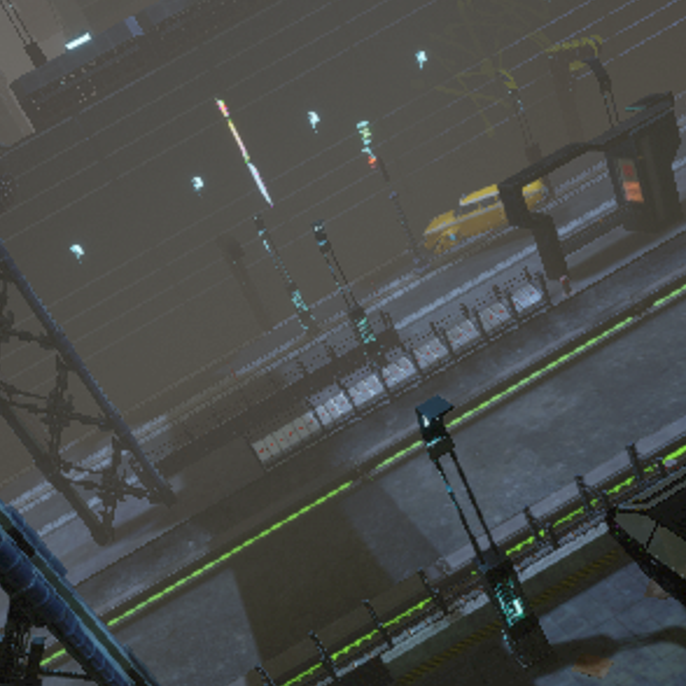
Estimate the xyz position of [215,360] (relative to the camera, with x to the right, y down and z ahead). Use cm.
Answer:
(-627, 114, 3694)

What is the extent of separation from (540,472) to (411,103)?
2317cm

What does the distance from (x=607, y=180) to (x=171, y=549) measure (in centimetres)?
2406

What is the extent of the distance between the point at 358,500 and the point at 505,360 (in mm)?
6866

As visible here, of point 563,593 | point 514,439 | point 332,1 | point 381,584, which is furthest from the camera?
point 332,1

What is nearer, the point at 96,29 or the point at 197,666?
the point at 197,666

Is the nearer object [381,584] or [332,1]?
[381,584]

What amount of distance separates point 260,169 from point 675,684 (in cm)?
3005

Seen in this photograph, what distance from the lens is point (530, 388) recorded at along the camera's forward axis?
23.2 m

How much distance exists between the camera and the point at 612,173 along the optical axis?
2744cm

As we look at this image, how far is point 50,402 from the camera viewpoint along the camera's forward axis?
22.5 meters

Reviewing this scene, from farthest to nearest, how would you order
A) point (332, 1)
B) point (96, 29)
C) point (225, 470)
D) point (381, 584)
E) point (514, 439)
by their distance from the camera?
point (96, 29)
point (332, 1)
point (225, 470)
point (514, 439)
point (381, 584)

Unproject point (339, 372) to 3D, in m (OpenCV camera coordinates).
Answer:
(-0.16, 1.29, 27.75)

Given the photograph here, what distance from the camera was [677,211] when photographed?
2665 centimetres

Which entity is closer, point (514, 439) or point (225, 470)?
point (514, 439)

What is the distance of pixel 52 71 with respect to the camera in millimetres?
33649

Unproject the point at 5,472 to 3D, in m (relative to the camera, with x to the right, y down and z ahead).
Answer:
(-16.46, 6.46, 35.43)

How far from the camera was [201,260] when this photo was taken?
118ft

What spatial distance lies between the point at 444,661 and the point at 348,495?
953 centimetres

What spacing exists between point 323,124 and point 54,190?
12.3m

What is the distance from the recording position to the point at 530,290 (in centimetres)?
2552

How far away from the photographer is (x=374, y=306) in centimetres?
3326

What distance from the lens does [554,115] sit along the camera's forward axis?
39832mm
